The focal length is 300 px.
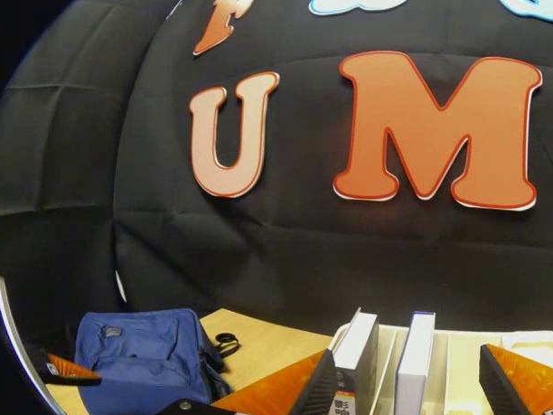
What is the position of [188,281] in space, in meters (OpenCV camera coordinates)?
(-0.299, 0.248, 0.872)

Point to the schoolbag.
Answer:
(142, 362)

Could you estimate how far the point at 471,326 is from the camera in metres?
0.437

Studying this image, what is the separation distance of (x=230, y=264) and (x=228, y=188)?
22.2 centimetres

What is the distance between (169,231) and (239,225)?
0.992 ft

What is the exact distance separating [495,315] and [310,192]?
0.467 meters

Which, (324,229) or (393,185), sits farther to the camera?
(324,229)

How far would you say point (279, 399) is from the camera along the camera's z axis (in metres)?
0.096

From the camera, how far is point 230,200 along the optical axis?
0.688m

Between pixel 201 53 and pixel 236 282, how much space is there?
71.4 cm

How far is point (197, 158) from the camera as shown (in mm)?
733

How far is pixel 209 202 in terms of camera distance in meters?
0.736

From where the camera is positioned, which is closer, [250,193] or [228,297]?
[250,193]

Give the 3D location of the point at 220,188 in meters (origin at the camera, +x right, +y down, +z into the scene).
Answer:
(-0.138, -0.051, 0.695)

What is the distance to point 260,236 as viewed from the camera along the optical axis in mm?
665

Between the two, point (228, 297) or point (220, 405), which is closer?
point (220, 405)

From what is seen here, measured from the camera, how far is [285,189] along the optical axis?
1.952 ft

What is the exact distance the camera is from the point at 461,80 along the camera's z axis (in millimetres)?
370
